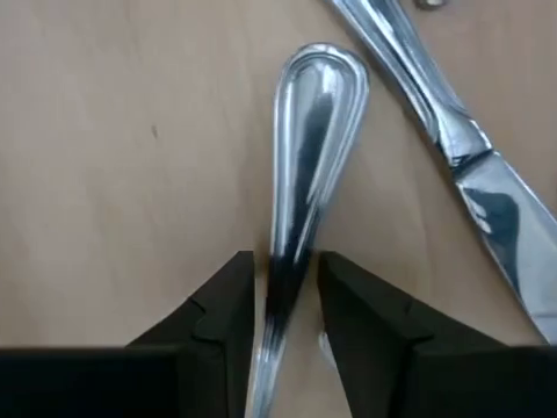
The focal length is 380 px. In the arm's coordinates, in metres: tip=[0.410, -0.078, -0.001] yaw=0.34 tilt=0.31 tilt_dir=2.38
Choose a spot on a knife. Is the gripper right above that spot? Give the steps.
Knife: pixel (485, 209)
Spot straight below the gripper: (286, 274)
Gap right in the image ≈ 0.052 m
Gap up in the image ≈ 0.019 m
Image right, in the arm's axes = (cos(yaw), sin(yaw)) = (cos(0.34), sin(0.34)) = (0.943, 0.333)
Image up, in the arm's axes = (-sin(yaw), cos(yaw)) = (-0.333, 0.943)
Move = gap right · image right + gap up · image up = 0.052 · (0.943, 0.333) + 0.019 · (-0.333, 0.943) = (0.043, 0.035) m
Target = tip + move = (0.410, -0.078) + (0.043, 0.035) = (0.453, -0.043) m
Length of the move = √(0.043² + 0.035²) = 0.055 m
Lined up (within 0.02 m)? 0.055 ≥ 0.02, so no
